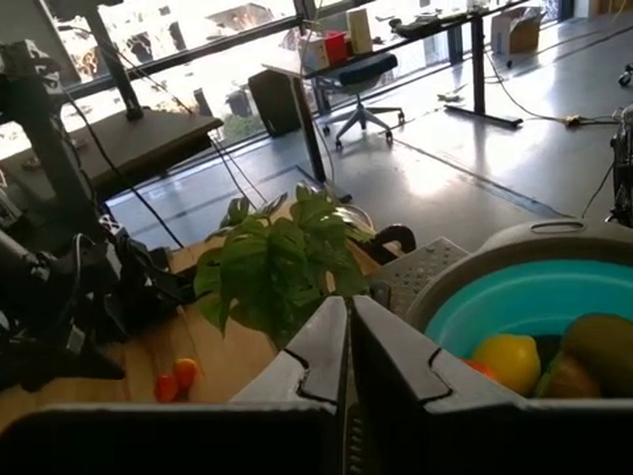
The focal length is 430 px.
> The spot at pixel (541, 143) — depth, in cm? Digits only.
259.8
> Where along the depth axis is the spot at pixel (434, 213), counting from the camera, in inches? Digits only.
90.2
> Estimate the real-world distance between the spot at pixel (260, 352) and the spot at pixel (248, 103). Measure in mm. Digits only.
3380
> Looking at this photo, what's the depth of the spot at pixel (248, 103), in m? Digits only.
3.652
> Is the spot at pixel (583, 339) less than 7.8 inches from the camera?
no
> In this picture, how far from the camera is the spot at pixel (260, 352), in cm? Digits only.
57.6
